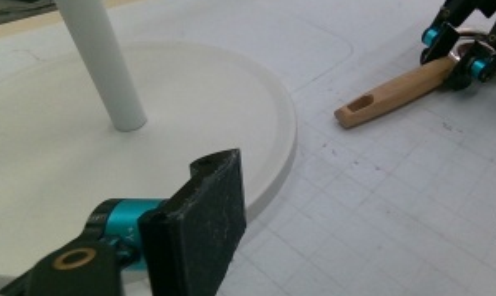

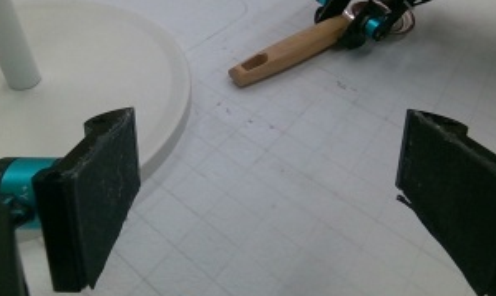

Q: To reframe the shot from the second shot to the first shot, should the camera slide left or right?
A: Left.
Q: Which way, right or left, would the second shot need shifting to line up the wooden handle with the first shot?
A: Right.
